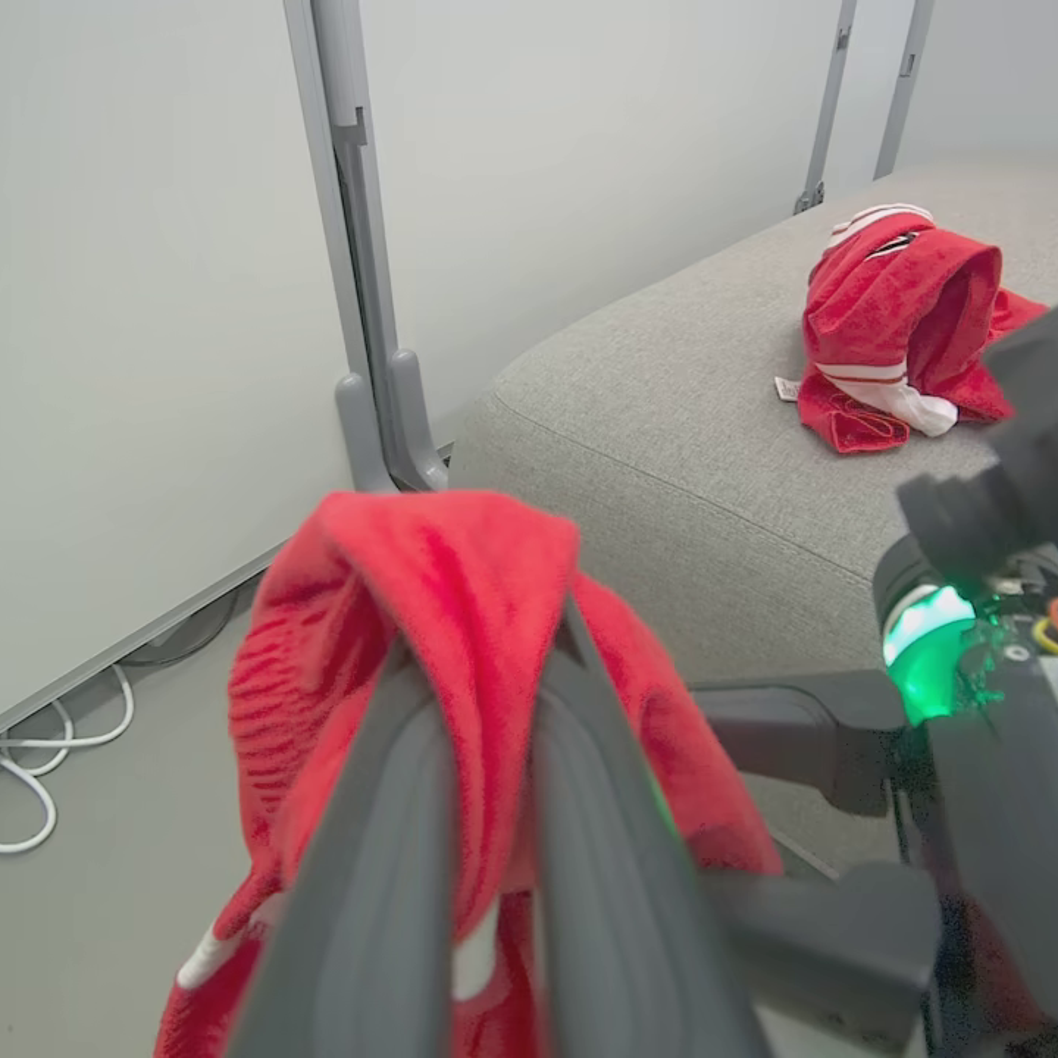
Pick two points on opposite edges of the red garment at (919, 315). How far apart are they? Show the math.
True size: about 12.6 cm
Opposite edges: (879, 448), (946, 231)
Size in the image = sqrt((946 - 879)^2 + (448 - 231)^2) = 227 px
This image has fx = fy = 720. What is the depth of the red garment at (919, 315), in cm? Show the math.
Distance = focal length * true size / size in the image = 720 * 12.6 / 227 = 40.0 cm
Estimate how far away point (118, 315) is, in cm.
60.1
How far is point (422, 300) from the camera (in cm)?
85.3
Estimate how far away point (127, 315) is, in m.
0.61
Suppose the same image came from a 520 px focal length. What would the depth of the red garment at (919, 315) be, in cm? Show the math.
Distance = focal length * true size / size in the image = 520 * 12.6 / 227 = 28.9 cm
